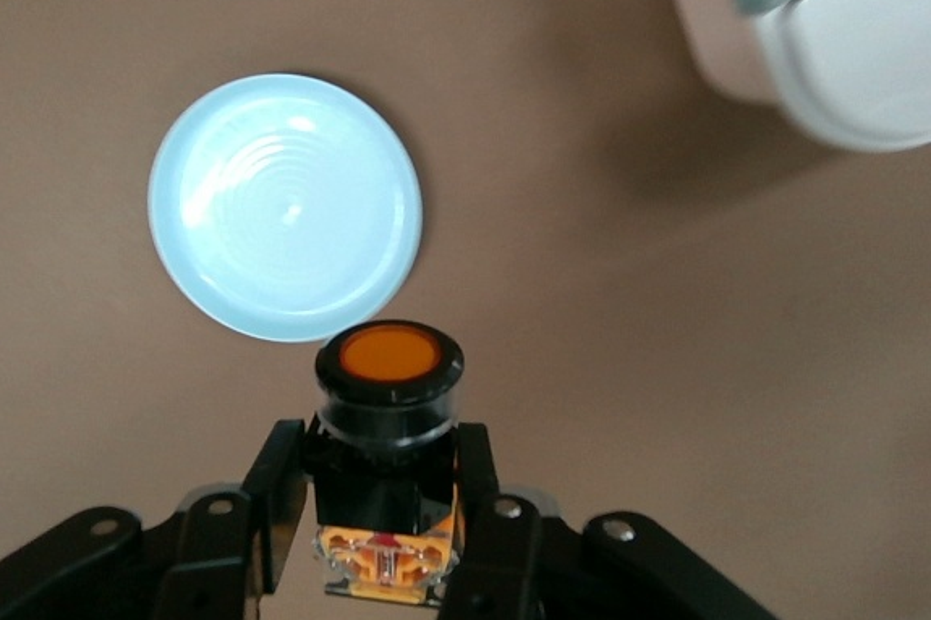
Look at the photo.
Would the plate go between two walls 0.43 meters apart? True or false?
true
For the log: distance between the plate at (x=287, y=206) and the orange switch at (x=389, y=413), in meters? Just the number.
0.322
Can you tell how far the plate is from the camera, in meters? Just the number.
0.438
